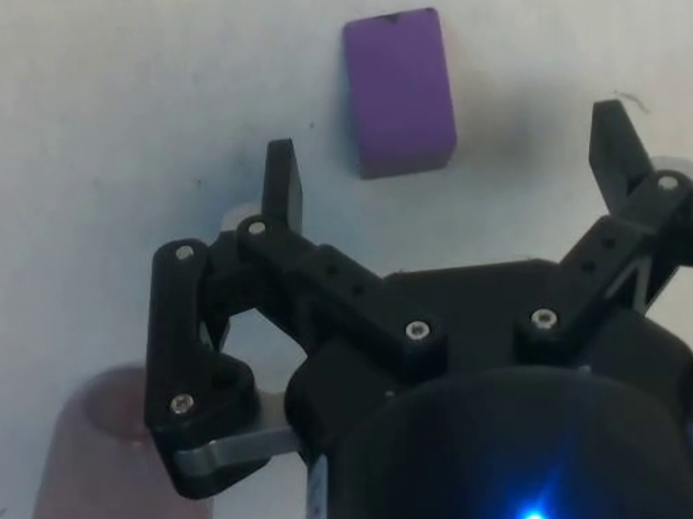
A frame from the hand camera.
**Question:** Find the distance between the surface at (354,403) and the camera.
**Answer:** 0.132 m.

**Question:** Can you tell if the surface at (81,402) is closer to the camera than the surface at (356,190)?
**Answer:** No.

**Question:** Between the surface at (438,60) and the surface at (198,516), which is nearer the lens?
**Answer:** The surface at (438,60).

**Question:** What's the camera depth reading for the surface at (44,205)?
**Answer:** 0.283 m.

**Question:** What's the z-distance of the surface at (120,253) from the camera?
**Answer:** 0.301 m.

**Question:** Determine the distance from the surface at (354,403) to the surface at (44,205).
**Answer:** 0.188 m.

